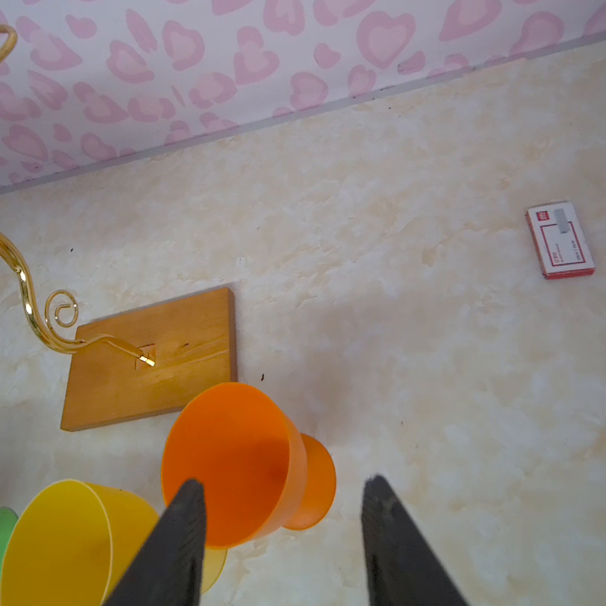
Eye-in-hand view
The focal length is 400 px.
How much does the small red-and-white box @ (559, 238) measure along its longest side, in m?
0.073 m

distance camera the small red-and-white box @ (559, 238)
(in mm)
385 mm

